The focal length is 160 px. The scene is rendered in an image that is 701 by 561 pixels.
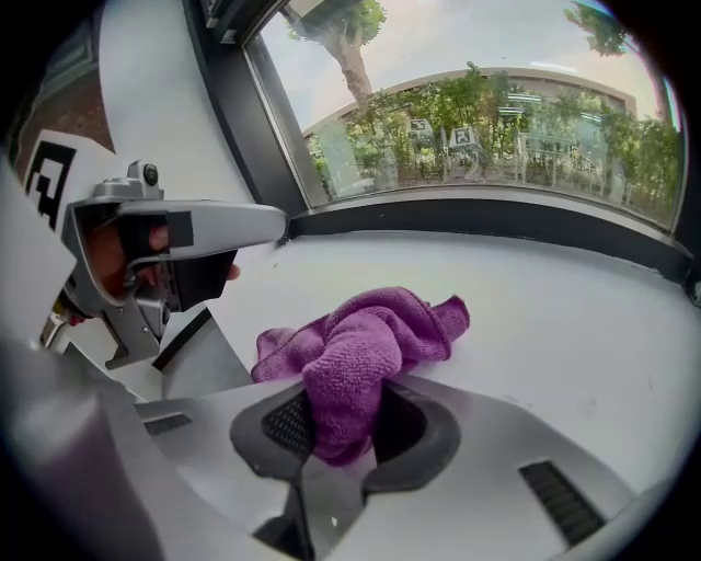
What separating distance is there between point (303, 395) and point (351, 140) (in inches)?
17.06

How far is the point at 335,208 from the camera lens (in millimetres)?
339

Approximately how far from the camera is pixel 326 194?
0.425 m

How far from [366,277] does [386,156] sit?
0.265 meters

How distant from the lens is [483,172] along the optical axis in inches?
7.97

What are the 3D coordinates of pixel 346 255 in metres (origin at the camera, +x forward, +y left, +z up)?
(0.276, 0.007, 0.050)

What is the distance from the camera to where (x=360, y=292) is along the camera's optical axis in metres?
0.198

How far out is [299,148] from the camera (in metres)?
0.367

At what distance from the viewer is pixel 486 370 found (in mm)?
92

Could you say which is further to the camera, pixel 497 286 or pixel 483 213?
pixel 483 213

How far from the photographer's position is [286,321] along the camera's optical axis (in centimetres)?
19.9

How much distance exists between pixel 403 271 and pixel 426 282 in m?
0.035

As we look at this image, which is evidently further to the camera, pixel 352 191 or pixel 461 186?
pixel 352 191

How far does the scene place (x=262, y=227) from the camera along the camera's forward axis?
9.5 cm

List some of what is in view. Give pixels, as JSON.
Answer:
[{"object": "white sill", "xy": [569, 329]}, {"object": "window glass", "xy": [525, 66]}, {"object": "purple cloth", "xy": [366, 333]}]

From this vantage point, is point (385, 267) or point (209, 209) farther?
point (385, 267)

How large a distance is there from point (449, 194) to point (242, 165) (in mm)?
449

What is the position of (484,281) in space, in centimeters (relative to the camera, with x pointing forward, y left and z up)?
(14.6, -14.0, 0.5)
